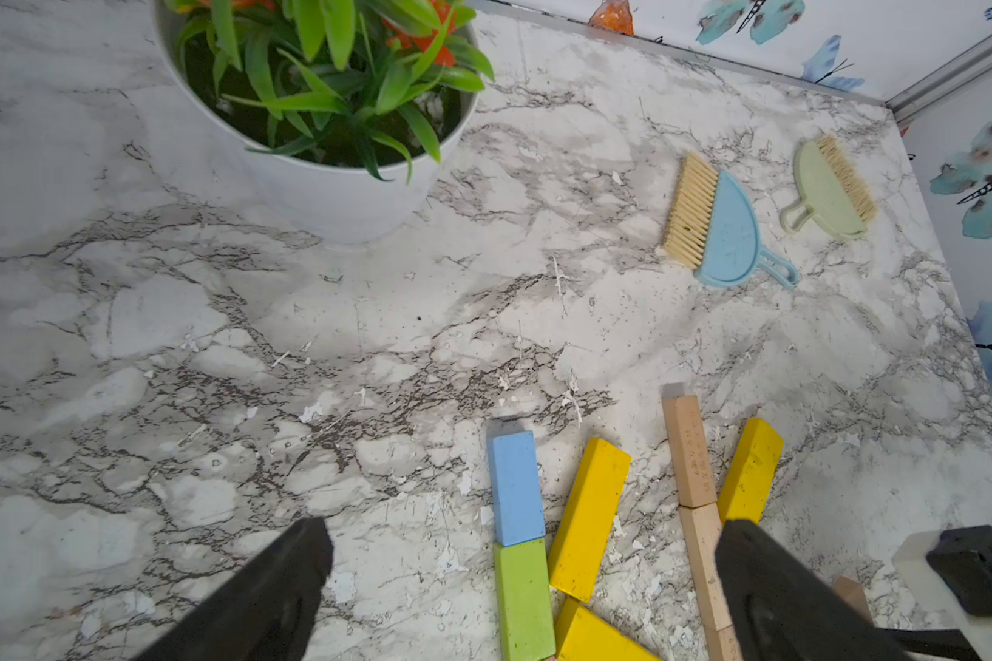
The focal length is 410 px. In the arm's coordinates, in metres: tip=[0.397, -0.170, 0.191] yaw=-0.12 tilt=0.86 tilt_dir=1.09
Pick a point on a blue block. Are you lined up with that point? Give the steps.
Blue block: pixel (516, 495)
Spot straight below the gripper: (412, 482)
Offset right in the image ~ 0.063 m
Offset up in the image ~ -0.007 m
Image right, in the arm's axes = (cos(yaw), sin(yaw)) = (cos(-0.12), sin(-0.12)) = (0.993, -0.120)
Image up, in the arm's axes = (-sin(yaw), cos(yaw)) = (0.120, 0.993)
Move = offset right * image right + offset up * image up = 0.063 * (0.993, -0.120) + (-0.007) * (0.120, 0.993) = (0.062, -0.015) m
Goal = tip + move = (0.397, -0.170) + (0.062, -0.015) = (0.459, -0.185) m
Distance to move = sqrt(0.062**2 + (-0.015)**2) = 0.064 m
Lined up (within 0.02 m)? 0.064 >= 0.02, so no
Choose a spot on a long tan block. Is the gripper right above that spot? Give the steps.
Long tan block: pixel (682, 411)
Spot straight below the gripper: (412, 482)
Offset right in the image ~ 0.200 m
Offset up in the image ~ 0.043 m
Image right, in the arm's axes = (cos(yaw), sin(yaw)) = (cos(-0.12), sin(-0.12)) = (0.993, -0.120)
Image up, in the arm's axes = (-sin(yaw), cos(yaw)) = (0.120, 0.993)
Move = offset right * image right + offset up * image up = 0.200 * (0.993, -0.120) + 0.043 * (0.120, 0.993) = (0.204, 0.019) m
Goal = tip + move = (0.397, -0.170) + (0.204, 0.019) = (0.601, -0.151) m
Distance to move = sqrt(0.204**2 + 0.019**2) = 0.205 m
Lined up (within 0.02 m)? 0.205 >= 0.02, so no
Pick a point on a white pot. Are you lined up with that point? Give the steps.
White pot: pixel (334, 201)
Spot straight below the gripper: (412, 482)
Offset right in the image ~ -0.057 m
Offset up in the image ~ 0.118 m
Image right, in the arm's axes = (cos(yaw), sin(yaw)) = (cos(-0.12), sin(-0.12)) = (0.993, -0.120)
Image up, in the arm's axes = (-sin(yaw), cos(yaw)) = (0.120, 0.993)
Move = offset right * image right + offset up * image up = -0.057 * (0.993, -0.120) + 0.118 * (0.120, 0.993) = (-0.042, 0.124) m
Goal = tip + move = (0.397, -0.170) + (-0.042, 0.124) = (0.355, -0.046) m
Distance to move = sqrt((-0.042)**2 + 0.124**2) = 0.131 m
Lined up (within 0.02 m)? 0.131 >= 0.02, so no
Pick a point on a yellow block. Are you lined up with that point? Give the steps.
Yellow block: pixel (581, 538)
Spot straight below the gripper: (412, 482)
Offset right in the image ~ 0.108 m
Offset up in the image ~ -0.033 m
Image right, in the arm's axes = (cos(yaw), sin(yaw)) = (cos(-0.12), sin(-0.12)) = (0.993, -0.120)
Image up, in the arm's axes = (-sin(yaw), cos(yaw)) = (0.120, 0.993)
Move = offset right * image right + offset up * image up = 0.108 * (0.993, -0.120) + (-0.033) * (0.120, 0.993) = (0.103, -0.046) m
Goal = tip + move = (0.397, -0.170) + (0.103, -0.046) = (0.500, -0.216) m
Distance to move = sqrt(0.103**2 + (-0.046)**2) = 0.113 m
Lined up (within 0.02 m)? 0.113 >= 0.02, so no
